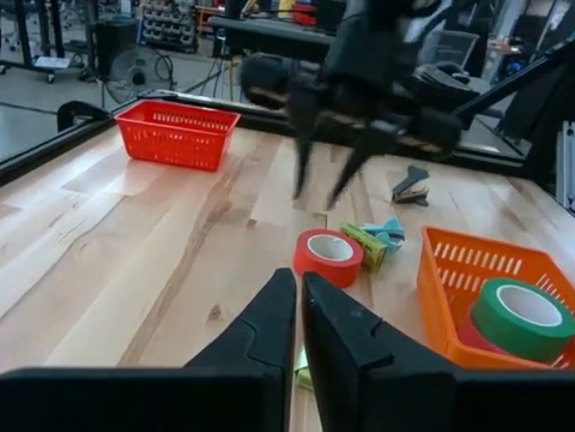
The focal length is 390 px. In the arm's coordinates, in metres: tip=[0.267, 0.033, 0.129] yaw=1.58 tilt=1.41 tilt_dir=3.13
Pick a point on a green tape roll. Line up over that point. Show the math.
Green tape roll: at (525, 315)
Spot straight below the gripper: below the image
Error right in the image ≈ 0.178 m
Error up in the image ≈ 0.108 m
Image right, in the arm's axes = (cos(yaw), sin(yaw)) = (cos(1.58), sin(1.58)) = (-0.009, 1.000)
Image up, in the arm's axes = (-sin(yaw), cos(yaw)) = (-1.000, -0.009)
Move = error right * image right + error up * image up = 0.178 * (-0.009, 1.000) + 0.108 * (-1.000, -0.009) = (-0.110, 0.177) m
Goal = tip + move = (0.267, 0.033) + (-0.110, 0.177) = (0.157, 0.210) m
Length of the move = sqrt((-0.110)^2 + 0.177^2) = 0.208 m
Lined up to begin with (within 0.02 m)? 0.208 >= 0.02, so no
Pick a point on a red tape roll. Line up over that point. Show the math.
Red tape roll: at (328, 255)
Spot straight below the gripper: below the image
Error right in the image ≈ 0.061 m
Error up in the image ≈ 0.196 m
Image right, in the arm's axes = (cos(yaw), sin(yaw)) = (cos(1.58), sin(1.58)) = (-0.009, 1.000)
Image up, in the arm's axes = (-sin(yaw), cos(yaw)) = (-1.000, -0.009)
Move = error right * image right + error up * image up = 0.061 * (-0.009, 1.000) + 0.196 * (-1.000, -0.009) = (-0.197, 0.059) m
Goal = tip + move = (0.267, 0.033) + (-0.197, 0.059) = (0.070, 0.092) m
Length of the move = sqrt((-0.197)^2 + 0.059^2) = 0.206 m
Lined up to begin with (within 0.02 m)? 0.206 >= 0.02, so no
